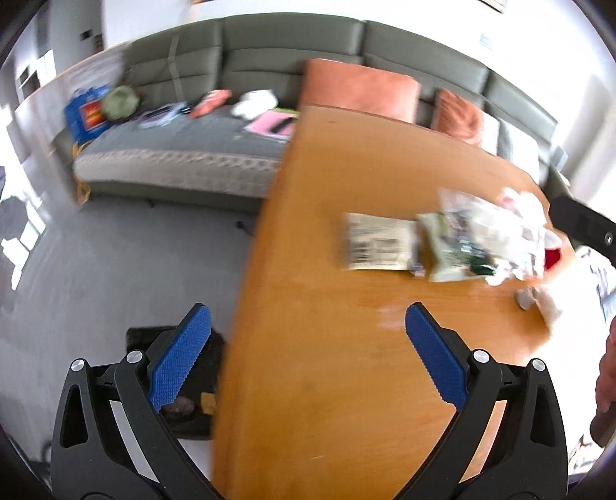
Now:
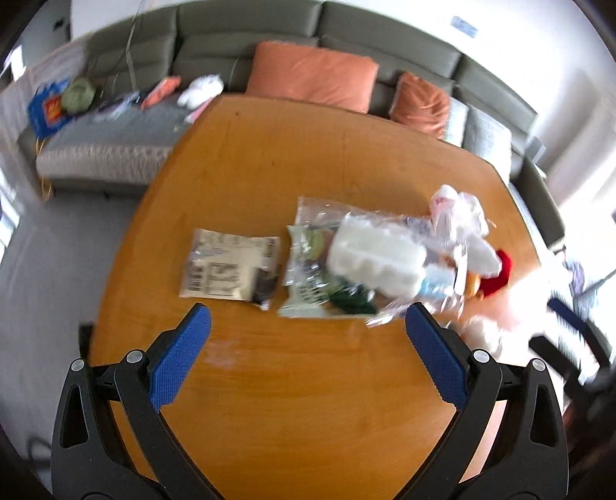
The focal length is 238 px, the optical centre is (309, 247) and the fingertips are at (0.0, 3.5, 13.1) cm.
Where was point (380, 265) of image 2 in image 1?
[502, 236]
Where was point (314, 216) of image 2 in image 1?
[454, 200]
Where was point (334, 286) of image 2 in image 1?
[470, 254]
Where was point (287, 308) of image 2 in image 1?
[440, 273]
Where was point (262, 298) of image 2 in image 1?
[416, 267]
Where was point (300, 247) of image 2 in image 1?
[435, 226]
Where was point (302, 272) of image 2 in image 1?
[446, 244]
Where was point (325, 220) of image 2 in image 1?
[462, 203]
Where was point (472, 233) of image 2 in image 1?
[536, 222]
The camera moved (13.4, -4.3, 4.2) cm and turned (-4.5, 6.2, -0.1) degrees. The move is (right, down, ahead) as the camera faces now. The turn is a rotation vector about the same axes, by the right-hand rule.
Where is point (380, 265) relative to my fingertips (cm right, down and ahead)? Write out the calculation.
Match in image 1: (502, 236)
Lens distortion: too large to triangulate
Depth ≈ 17.2 cm
Right of the camera ≈ 5.3 cm
Down from the camera ≈ 1.3 cm
From the fingertips = (right, down, depth) − fingertips = (5.3, 1.3, 17.2) − (0.0, 3.5, 13.1) = (5.3, -2.2, 4.1) cm
Would closing now pinch that exact spot? no
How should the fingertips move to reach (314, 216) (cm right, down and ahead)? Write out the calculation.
Match in image 1: (454, 200)
Lens distortion: too large to triangulate
Depth ≈ 19.2 cm
Right of the camera = (x − centre x) × depth ÷ focal length = (314 − 309) × 19.2 ÷ 238 = 0.4 cm
Down from the camera = (y − centre y) × depth ÷ focal length = (216 − 247) × 19.2 ÷ 238 = -2.5 cm
From the fingertips = (right, down, depth) − fingertips = (0.4, -2.5, 19.2) − (0.0, 3.5, 13.1) = (0.4, -6.0, 6.1) cm
Would closing now pinch that exact spot? no
